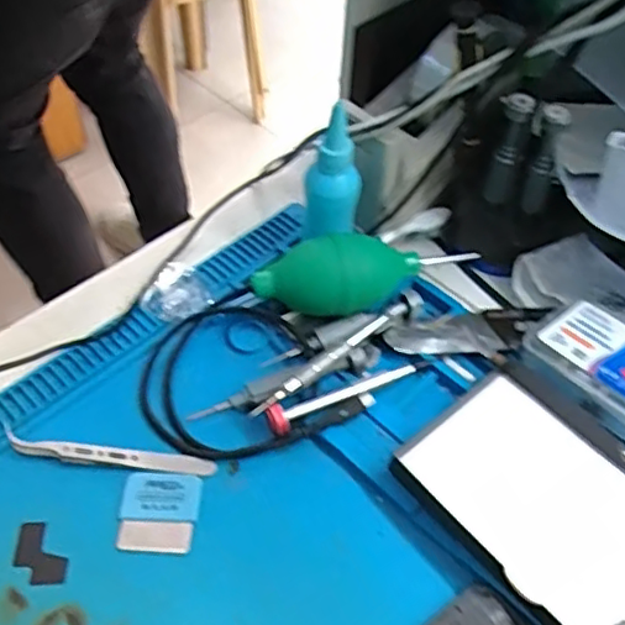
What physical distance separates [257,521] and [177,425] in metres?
0.073

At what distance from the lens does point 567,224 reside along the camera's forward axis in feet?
1.533

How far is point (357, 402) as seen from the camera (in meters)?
0.404

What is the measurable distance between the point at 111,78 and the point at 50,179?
0.226m

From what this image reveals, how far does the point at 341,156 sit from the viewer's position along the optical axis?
0.421 metres

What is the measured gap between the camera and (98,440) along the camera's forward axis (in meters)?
0.397

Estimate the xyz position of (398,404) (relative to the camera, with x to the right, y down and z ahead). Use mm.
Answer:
(50, 54, 415)

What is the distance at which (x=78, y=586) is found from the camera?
0.351m

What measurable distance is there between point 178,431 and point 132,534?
0.062m

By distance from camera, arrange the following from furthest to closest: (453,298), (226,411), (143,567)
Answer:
(453,298), (226,411), (143,567)

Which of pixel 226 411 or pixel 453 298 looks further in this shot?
pixel 453 298

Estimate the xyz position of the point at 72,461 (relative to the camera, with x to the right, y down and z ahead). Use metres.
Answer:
(-0.129, 0.080, 0.386)

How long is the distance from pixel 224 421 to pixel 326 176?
159mm

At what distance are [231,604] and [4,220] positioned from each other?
89.1 centimetres

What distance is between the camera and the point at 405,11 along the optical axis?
1.681ft

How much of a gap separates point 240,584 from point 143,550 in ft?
0.169

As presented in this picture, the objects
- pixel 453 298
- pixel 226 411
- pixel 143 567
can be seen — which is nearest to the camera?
pixel 143 567

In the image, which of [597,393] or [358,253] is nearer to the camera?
[597,393]

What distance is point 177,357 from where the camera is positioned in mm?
437

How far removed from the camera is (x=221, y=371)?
0.428 metres

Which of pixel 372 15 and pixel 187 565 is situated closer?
pixel 187 565

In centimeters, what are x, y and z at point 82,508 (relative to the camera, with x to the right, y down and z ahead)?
(-11.9, 10.1, 37.3)

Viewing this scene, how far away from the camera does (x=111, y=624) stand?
342 mm
